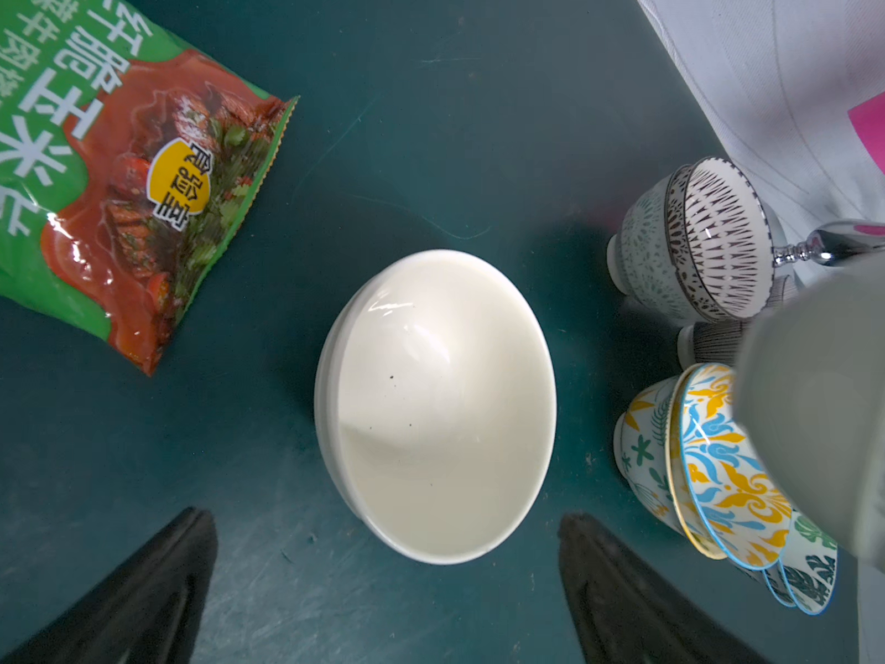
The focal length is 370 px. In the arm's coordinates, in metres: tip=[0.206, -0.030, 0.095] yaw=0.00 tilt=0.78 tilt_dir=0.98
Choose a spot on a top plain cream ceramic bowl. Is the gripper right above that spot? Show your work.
Top plain cream ceramic bowl: at (435, 379)
Spot straight below the gripper: (295, 468)
Gap right in the image ~ 0.073 m
Gap up in the image ~ 0.038 m
Image right, in the arm's axes = (cos(yaw), sin(yaw)) = (cos(0.00), sin(0.00)) = (1.000, 0.000)
Image up, in the arm's axes = (-sin(yaw), cos(yaw)) = (0.000, 1.000)
Move = gap right * image right + gap up * image up = 0.073 * (1.000, 0.000) + 0.038 * (0.000, 1.000) = (0.073, 0.038) m
New position = tip + move = (0.206, -0.030) + (0.073, 0.038) = (0.279, 0.008) m
Length of the move = sqrt(0.073**2 + 0.038**2) = 0.082 m
Lined up (within 0.02 m)? 0.082 >= 0.02, so no
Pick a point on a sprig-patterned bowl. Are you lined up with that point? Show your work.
Sprig-patterned bowl: at (744, 508)
Spot straight below the gripper: (295, 468)
Gap right in the image ~ 0.297 m
Gap up in the image ~ -0.044 m
Image right, in the arm's axes = (cos(yaw), sin(yaw)) = (cos(0.00), sin(0.00)) = (1.000, 0.000)
Image up, in the arm's axes = (-sin(yaw), cos(yaw)) = (0.000, 1.000)
Move = gap right * image right + gap up * image up = 0.297 * (1.000, 0.000) + (-0.044) * (0.000, 1.000) = (0.297, -0.044) m
New position = tip + move = (0.206, -0.030) + (0.297, -0.044) = (0.503, -0.074) m
Length of the move = sqrt(0.297**2 + (-0.044)**2) = 0.300 m
Lined up (within 0.02 m)? 0.300 >= 0.02, so no
